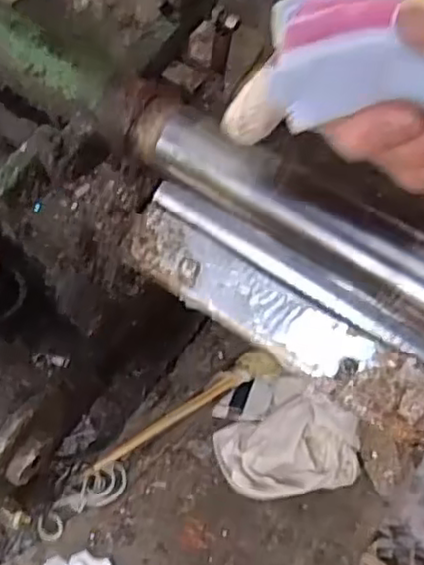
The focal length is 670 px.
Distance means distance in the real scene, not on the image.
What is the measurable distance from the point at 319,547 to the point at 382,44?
0.364 metres

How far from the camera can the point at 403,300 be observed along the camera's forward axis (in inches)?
11.74

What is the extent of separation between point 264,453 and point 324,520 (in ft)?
0.208

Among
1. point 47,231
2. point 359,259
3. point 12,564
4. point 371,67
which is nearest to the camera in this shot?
point 371,67

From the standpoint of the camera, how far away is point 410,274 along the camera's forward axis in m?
0.299

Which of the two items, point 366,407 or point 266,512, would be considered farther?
point 266,512

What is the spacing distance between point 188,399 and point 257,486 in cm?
8.2

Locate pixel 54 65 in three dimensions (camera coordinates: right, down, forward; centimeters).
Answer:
(-7.8, -10.7, 33.1)

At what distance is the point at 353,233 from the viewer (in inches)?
11.96

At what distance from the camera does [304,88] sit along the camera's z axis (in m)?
0.234

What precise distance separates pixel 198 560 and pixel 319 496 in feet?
0.327

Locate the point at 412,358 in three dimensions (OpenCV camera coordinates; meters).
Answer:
(0.091, 0.036, 0.318)

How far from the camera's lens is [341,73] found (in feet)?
0.770

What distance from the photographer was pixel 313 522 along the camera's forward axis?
1.593 ft

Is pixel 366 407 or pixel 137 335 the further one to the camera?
pixel 137 335

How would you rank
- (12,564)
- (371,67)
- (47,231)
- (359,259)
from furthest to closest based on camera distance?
(12,564) > (47,231) > (359,259) > (371,67)

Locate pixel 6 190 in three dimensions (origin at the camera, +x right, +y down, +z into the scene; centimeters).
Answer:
(-10.1, -4.5, 32.2)

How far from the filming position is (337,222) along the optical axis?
1.000ft

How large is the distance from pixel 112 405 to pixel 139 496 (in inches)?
2.80

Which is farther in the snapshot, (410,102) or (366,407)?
(366,407)

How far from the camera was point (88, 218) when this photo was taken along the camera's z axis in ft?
1.118

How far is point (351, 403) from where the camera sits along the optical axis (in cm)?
31.8

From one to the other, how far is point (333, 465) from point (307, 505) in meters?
0.035
